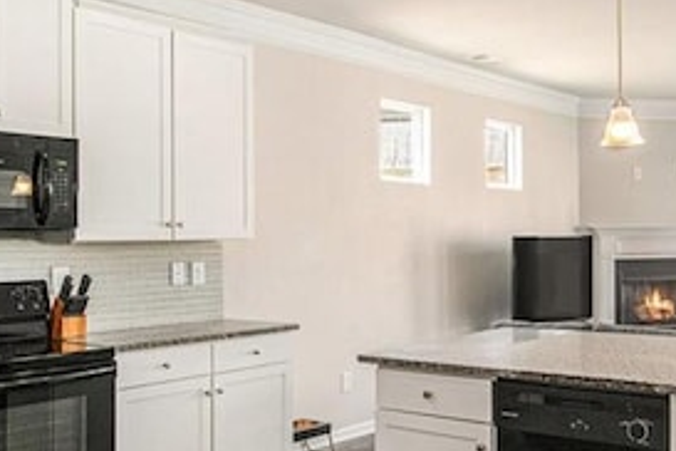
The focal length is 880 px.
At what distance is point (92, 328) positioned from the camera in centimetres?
434

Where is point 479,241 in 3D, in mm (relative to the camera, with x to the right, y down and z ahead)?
(1137, 131, 6962)

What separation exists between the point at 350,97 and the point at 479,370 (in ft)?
10.5

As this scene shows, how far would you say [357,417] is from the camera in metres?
5.79

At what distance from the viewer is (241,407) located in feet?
14.1

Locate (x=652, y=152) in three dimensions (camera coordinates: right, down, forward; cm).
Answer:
(299, -70, 813)

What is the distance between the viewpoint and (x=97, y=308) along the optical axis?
4361 millimetres

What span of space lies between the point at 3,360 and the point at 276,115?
2.41 m

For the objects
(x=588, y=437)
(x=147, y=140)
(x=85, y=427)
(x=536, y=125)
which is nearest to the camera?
(x=588, y=437)

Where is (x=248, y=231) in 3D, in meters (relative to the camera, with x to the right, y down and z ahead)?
(-0.45, 0.04, 4.72)

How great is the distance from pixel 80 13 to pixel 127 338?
1.43 meters

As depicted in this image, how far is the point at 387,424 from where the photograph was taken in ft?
10.5

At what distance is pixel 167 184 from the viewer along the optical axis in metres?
4.37

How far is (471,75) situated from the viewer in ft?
22.3

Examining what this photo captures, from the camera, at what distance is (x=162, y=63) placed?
4352mm

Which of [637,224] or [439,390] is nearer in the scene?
[439,390]

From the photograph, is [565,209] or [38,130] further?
[565,209]

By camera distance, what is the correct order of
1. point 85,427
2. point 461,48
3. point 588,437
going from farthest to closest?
point 461,48, point 85,427, point 588,437

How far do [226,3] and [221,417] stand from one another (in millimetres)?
2250

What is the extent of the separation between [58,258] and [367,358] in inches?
69.0

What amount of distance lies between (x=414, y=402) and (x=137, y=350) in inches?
53.3

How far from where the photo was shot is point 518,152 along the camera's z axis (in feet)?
24.4

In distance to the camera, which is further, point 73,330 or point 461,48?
point 461,48
